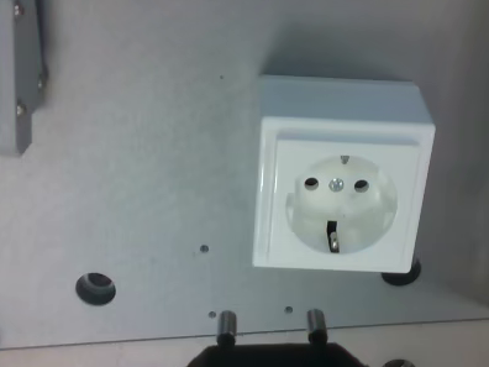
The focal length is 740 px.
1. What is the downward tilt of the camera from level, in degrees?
64
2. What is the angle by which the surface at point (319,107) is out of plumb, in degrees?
2
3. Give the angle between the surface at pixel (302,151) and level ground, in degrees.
3
